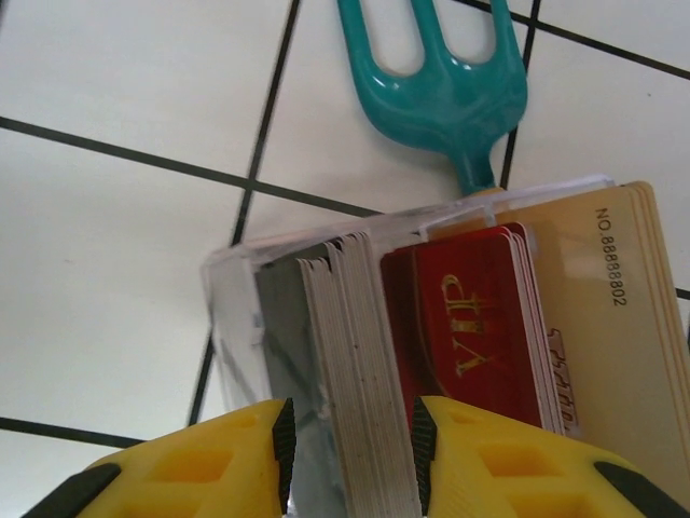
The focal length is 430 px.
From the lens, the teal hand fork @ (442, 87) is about 169 mm away.
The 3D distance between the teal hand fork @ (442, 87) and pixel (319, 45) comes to 52 mm.
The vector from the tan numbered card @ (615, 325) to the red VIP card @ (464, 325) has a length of 37 mm.
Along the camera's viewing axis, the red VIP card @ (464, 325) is 113 mm out.
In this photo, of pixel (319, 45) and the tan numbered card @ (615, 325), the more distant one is pixel (319, 45).
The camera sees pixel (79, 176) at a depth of 151 mm.
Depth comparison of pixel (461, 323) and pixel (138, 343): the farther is pixel (138, 343).
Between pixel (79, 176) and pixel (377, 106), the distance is 113 mm.
